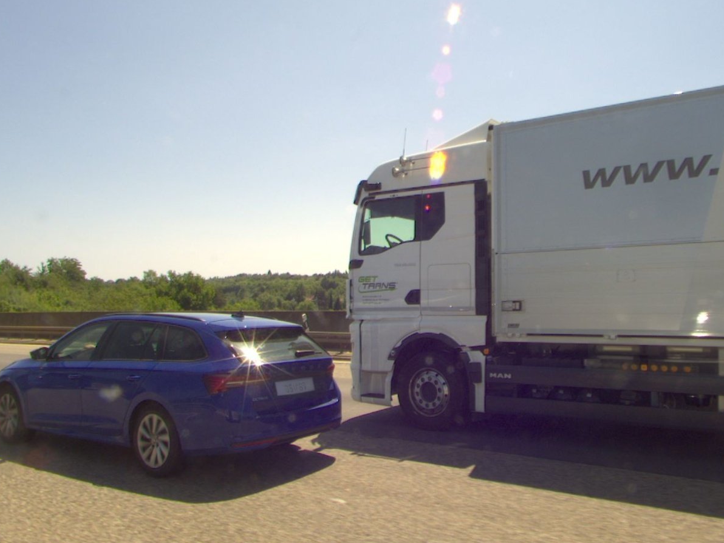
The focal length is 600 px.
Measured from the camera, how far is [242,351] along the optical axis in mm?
5250

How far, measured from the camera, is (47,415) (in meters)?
6.53

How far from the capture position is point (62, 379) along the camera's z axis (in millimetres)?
6456

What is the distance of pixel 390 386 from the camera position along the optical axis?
8082 millimetres

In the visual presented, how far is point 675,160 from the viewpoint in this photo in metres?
5.85

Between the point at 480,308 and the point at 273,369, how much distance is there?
299cm

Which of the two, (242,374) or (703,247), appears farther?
(703,247)

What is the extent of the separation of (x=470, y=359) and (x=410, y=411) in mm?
1750

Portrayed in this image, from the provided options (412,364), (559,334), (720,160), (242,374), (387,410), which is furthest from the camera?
(387,410)

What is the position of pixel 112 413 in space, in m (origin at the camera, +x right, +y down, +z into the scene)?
(-2.39, 1.33, 5.88)

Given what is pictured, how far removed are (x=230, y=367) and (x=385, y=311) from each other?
3098mm

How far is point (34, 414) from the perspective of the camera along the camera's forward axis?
678 centimetres

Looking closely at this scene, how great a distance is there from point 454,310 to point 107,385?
3.90 m

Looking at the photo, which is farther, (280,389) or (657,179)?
(657,179)

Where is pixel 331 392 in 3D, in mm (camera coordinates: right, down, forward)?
(-280, 1115, 5664)

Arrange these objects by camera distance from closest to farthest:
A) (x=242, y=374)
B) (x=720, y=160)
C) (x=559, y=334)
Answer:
(x=242, y=374)
(x=720, y=160)
(x=559, y=334)

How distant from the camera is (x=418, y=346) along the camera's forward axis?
7.92m

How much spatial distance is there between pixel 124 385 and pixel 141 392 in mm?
284

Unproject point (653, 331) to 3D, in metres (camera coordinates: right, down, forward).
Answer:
(3.00, 0.60, 5.90)

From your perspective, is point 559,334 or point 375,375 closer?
point 559,334

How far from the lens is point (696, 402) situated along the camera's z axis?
7.10 m

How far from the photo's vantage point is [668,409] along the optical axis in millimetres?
6495

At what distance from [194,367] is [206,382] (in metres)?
0.22
